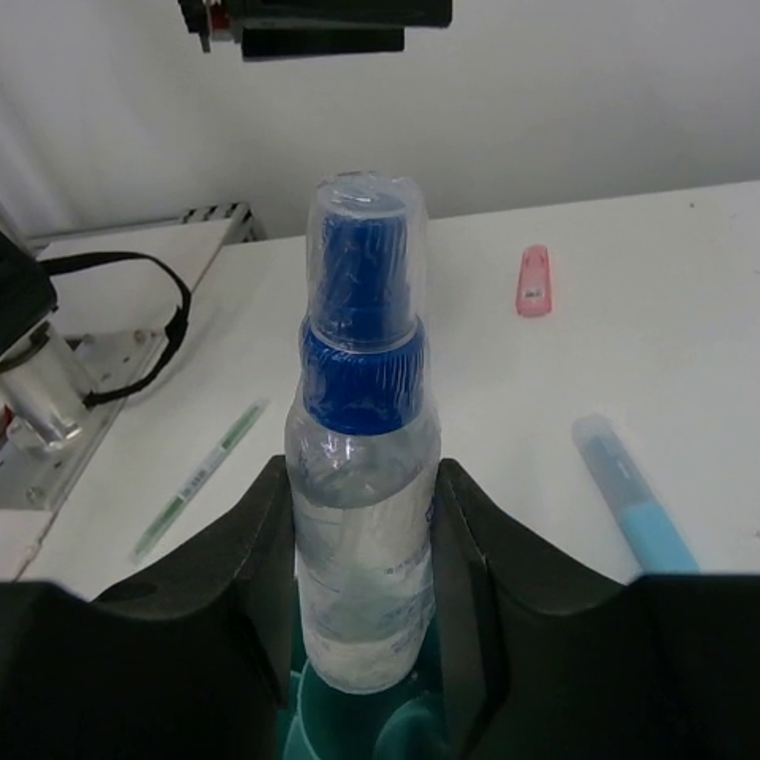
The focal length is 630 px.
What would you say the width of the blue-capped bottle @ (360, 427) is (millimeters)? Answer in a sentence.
A gripper closing on the blue-capped bottle @ (360, 427) needs an opening of about 30 mm.
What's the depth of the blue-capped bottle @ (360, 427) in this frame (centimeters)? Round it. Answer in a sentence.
The distance from the camera to the blue-capped bottle @ (360, 427) is 11 cm.
